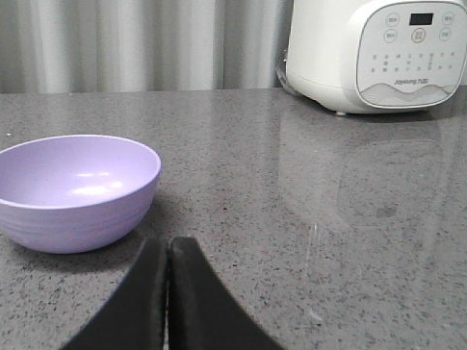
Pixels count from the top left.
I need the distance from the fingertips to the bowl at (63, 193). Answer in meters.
approx. 0.293 m
